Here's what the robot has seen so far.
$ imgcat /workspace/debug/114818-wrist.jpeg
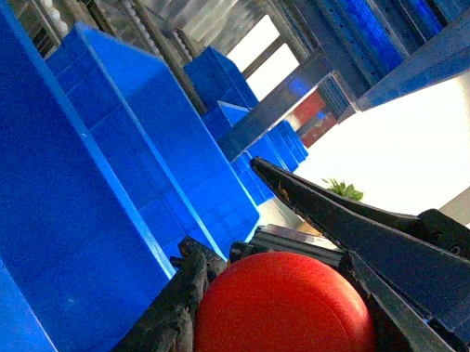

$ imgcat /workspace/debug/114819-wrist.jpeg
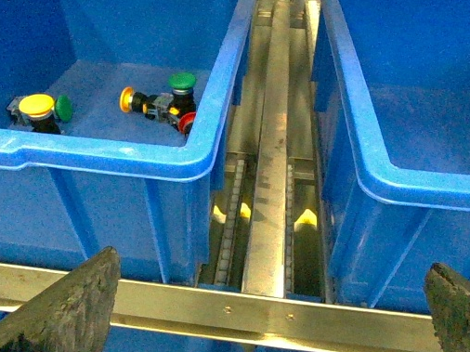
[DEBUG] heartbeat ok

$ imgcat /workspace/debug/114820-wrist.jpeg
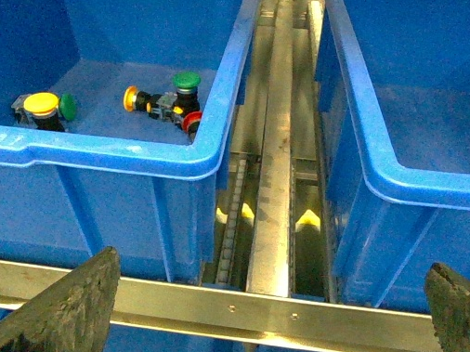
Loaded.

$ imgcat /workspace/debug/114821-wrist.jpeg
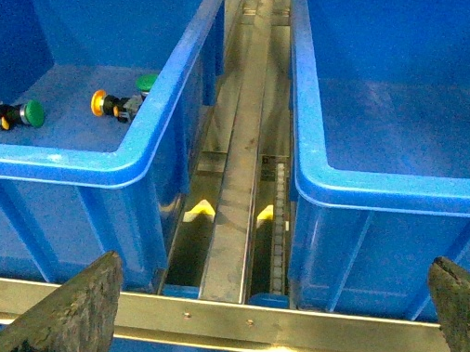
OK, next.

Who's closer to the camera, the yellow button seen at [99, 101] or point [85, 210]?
Point [85, 210].
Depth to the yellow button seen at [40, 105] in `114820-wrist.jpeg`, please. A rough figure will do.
458 millimeters.
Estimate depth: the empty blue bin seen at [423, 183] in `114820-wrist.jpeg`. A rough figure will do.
215 millimeters.
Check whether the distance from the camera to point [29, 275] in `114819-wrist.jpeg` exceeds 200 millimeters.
Yes.
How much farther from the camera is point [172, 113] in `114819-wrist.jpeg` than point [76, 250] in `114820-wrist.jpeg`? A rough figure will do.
193 millimeters.
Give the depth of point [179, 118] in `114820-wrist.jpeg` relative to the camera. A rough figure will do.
522 millimeters.
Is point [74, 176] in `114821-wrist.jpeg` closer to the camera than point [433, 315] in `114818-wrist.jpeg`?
No.
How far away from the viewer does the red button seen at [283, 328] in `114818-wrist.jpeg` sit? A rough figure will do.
73 millimeters.
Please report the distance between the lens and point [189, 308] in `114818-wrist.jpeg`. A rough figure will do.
74 millimeters.
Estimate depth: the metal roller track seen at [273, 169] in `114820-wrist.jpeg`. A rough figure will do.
423 millimeters.
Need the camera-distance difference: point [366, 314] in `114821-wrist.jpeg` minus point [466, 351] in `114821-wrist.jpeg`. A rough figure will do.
234 millimeters.
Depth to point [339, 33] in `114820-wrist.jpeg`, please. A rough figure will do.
405 millimeters.
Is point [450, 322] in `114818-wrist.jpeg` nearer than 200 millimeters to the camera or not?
Yes.
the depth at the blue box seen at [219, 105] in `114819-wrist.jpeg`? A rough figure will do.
275 millimeters.
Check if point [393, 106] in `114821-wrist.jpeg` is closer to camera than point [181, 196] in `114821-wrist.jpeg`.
No.
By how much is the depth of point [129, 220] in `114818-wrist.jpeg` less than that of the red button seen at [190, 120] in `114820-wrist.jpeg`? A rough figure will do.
185 millimeters.
